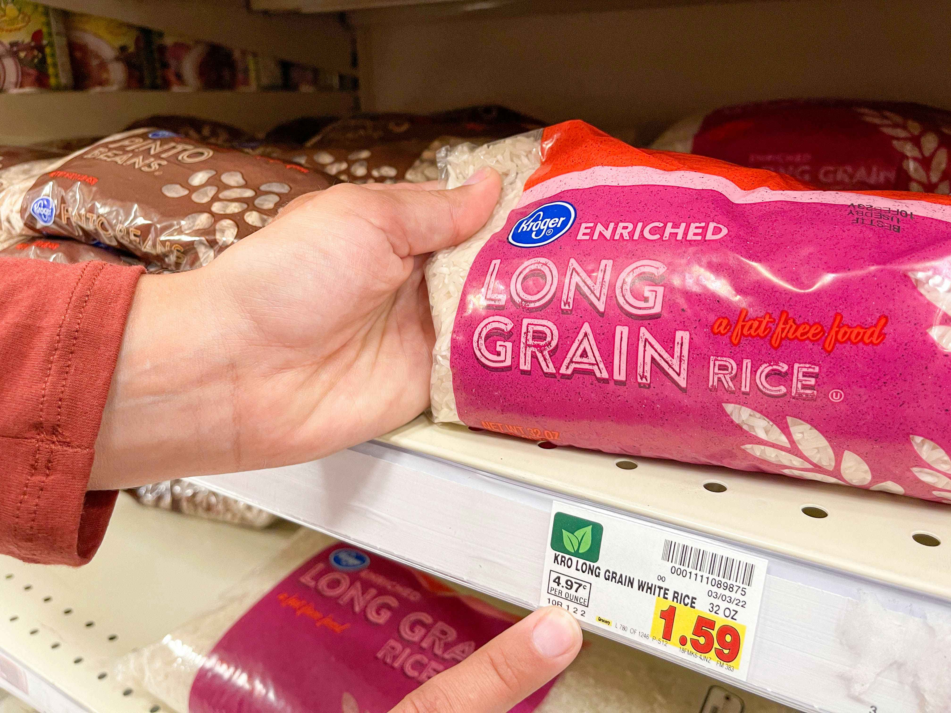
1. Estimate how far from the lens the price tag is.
Roughly 26 cm from the viewpoint.
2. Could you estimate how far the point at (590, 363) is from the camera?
Close to 28 cm.
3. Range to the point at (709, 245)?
27 cm from the camera.
